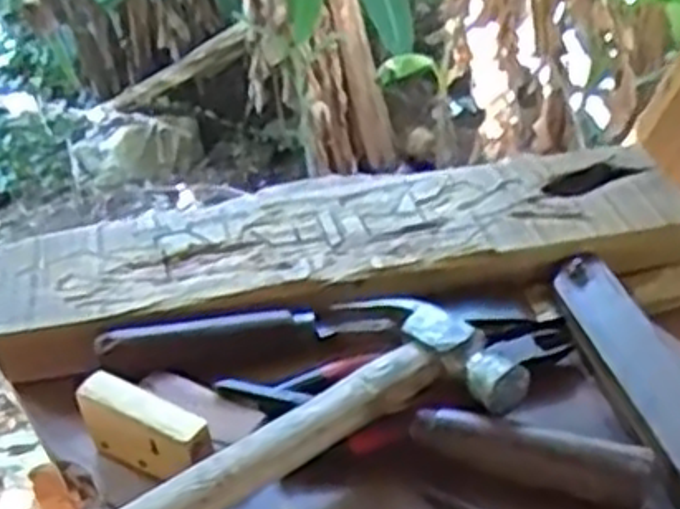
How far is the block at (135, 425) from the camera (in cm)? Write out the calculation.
Endpoints: (77, 388), (210, 453)
Real size ≈ 7.9 cm
Size in the image = √((210 - 77)² + (453 - 388)²) = 148 px
Focal length ≈ 970 px
Distance = focal length · real size / size in the image = 970 · 7.9 / 148 = 51.8 cm
